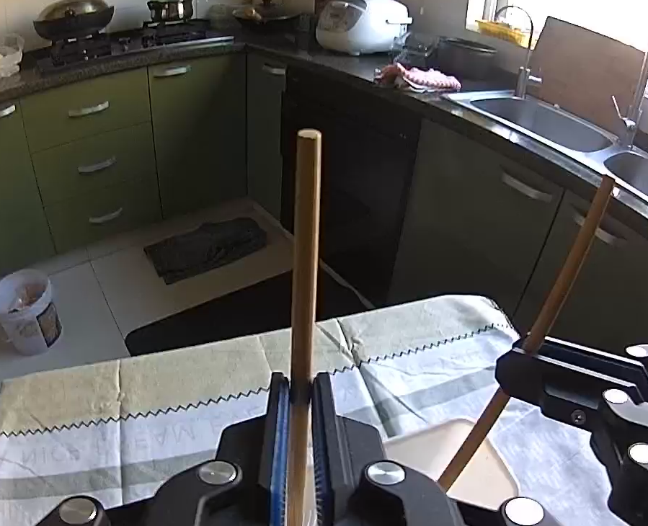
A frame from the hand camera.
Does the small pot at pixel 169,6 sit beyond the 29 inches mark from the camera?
yes

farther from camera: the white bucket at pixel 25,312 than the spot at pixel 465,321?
yes

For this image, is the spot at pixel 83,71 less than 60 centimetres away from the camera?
no

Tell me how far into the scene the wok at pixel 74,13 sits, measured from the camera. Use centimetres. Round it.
119 centimetres

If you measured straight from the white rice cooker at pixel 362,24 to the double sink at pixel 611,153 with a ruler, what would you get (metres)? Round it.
0.86 metres

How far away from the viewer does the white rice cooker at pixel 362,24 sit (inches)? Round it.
51 inches

